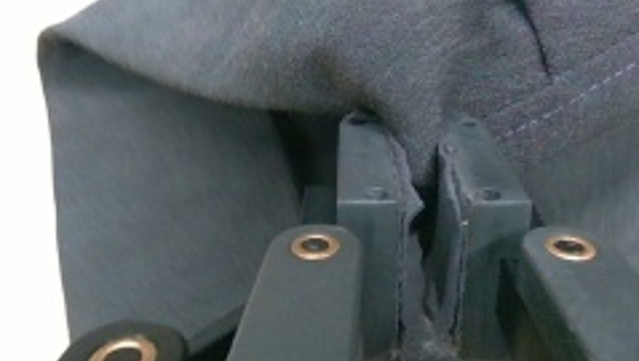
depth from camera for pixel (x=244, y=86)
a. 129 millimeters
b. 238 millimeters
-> a.
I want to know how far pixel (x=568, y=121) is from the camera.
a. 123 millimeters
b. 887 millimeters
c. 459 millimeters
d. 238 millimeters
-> a.
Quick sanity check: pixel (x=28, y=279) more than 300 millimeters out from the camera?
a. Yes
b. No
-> b.
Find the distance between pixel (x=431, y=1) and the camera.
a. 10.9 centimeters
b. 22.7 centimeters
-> a.
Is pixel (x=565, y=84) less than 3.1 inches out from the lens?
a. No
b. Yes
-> a.
